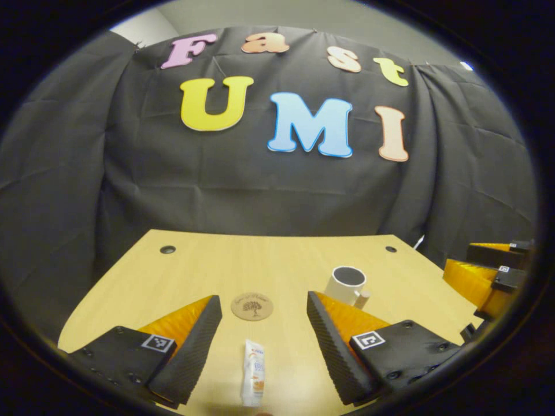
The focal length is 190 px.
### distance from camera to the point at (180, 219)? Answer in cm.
about 78.8 cm

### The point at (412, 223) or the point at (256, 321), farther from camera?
the point at (412, 223)

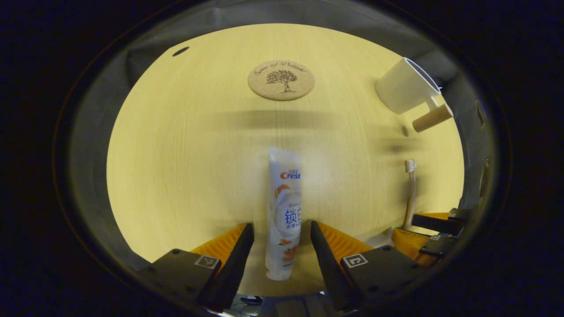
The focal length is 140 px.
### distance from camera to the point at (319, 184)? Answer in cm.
about 14.8 cm

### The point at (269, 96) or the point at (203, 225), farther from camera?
the point at (269, 96)

